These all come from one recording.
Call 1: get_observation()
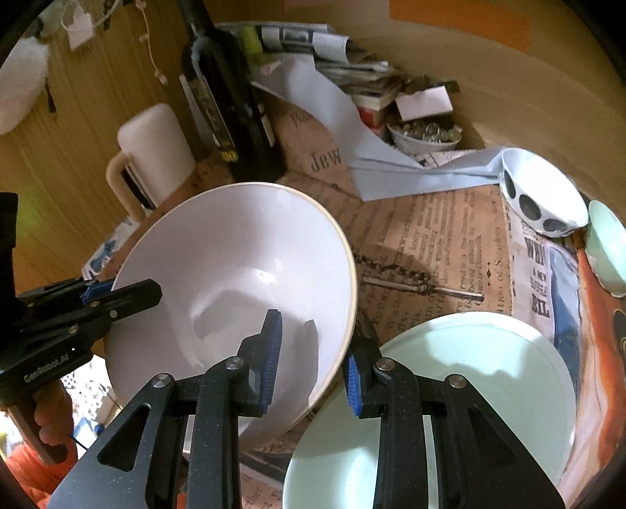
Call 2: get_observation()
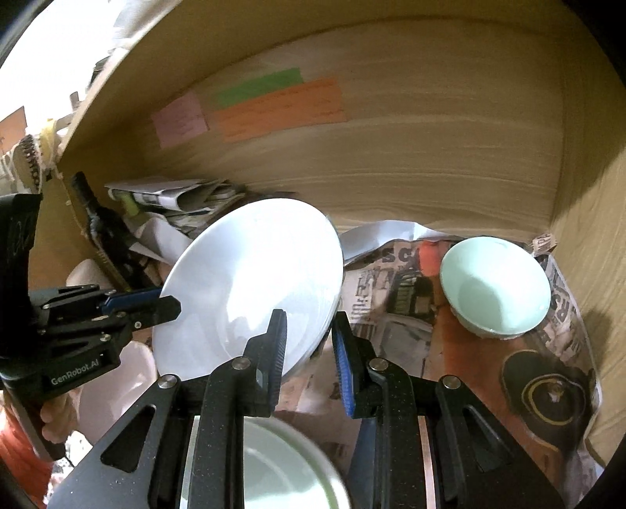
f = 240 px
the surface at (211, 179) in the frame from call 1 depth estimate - 308 millimeters.
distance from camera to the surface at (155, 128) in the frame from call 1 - 207 millimeters.
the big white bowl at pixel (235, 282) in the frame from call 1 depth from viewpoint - 173 millimeters.
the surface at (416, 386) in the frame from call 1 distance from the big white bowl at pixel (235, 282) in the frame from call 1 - 142 millimeters.
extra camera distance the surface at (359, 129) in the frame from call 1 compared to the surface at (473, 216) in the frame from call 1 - 50 millimeters.
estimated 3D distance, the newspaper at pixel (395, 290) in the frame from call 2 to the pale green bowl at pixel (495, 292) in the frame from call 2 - 140 millimeters.
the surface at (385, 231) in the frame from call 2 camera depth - 359 millimeters.
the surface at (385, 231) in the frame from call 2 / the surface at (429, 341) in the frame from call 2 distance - 187 millimeters.
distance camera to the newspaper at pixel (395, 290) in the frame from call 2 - 297 millimeters.
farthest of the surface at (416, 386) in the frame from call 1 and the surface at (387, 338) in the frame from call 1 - The surface at (387, 338) in the frame from call 1.
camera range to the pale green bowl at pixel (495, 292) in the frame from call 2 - 236 millimeters.
